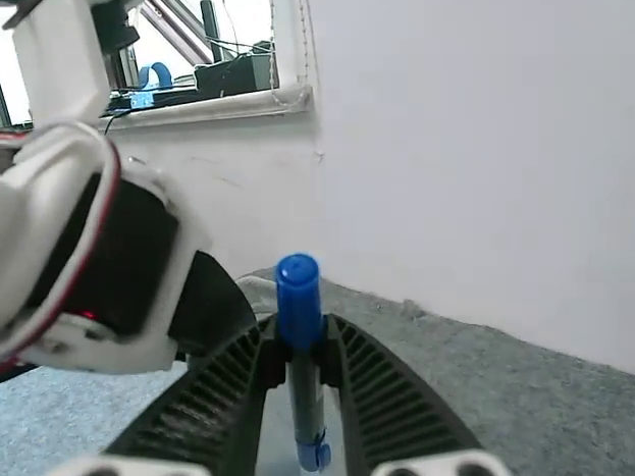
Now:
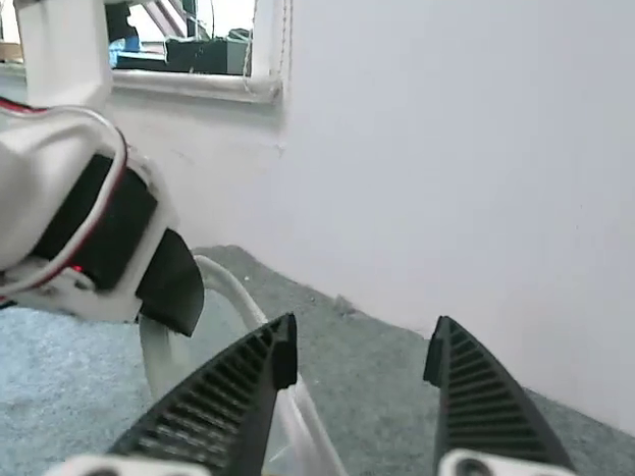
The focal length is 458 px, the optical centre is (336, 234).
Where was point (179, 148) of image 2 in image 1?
[223, 172]
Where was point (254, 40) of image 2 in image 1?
[276, 49]
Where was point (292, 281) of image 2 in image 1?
[353, 289]
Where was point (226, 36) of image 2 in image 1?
[249, 51]
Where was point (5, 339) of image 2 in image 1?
[81, 388]
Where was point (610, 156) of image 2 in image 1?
out of view
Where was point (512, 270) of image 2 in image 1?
[596, 243]
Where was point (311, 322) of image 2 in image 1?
[380, 331]
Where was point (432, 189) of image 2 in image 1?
[489, 168]
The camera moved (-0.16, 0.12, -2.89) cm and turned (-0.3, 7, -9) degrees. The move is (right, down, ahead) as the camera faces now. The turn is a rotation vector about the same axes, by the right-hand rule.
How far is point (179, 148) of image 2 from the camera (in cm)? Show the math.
Match in image 1: (223, 172)
Lens distortion: small
Without the rotation = (223, 172) rotated by (0.3, -7, 9) degrees = (174, 145)
Shift in x = 174 - 179 = -5 px, too small to triangulate
Depth by eye ≈ 78.1 cm
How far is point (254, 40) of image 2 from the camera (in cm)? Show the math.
Match in image 1: (276, 49)
Lens distortion: small
Without the rotation = (276, 49) rotated by (0.3, -7, 9) degrees = (249, 31)
Shift in y = 31 - 40 = -9 px, too small to triangulate
Depth by eye ≈ 59.0 cm
